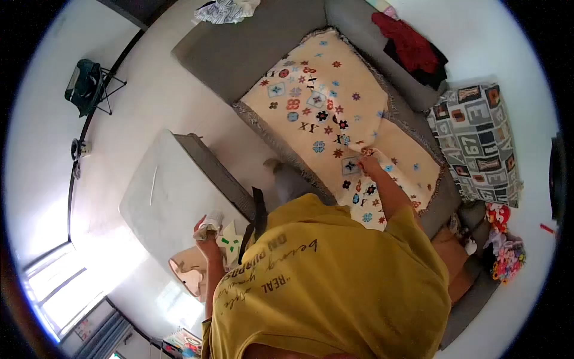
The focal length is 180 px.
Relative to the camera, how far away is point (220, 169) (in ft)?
3.470

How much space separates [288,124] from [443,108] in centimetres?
87.6

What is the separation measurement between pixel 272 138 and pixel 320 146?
232 millimetres

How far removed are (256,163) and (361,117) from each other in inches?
29.81

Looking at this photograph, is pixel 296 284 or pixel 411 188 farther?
pixel 411 188

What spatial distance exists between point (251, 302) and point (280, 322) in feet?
0.189

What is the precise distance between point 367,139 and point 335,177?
23.6cm

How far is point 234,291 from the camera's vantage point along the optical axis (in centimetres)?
23.5

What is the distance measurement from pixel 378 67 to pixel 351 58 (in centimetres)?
16.0

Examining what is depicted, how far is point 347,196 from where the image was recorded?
0.844 m

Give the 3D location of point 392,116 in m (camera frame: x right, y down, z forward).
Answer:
(0.546, -0.319, 0.776)

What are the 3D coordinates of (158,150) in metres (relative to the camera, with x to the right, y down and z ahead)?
(-0.677, -0.156, 0.807)

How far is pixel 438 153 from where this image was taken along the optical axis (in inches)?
31.71

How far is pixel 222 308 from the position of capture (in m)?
0.222

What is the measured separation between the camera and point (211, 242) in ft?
1.606

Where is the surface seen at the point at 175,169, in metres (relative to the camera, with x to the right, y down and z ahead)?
(-0.553, -0.054, 0.811)

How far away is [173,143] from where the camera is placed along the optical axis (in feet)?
2.612

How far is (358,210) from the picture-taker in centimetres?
86.7

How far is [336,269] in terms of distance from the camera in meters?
0.189
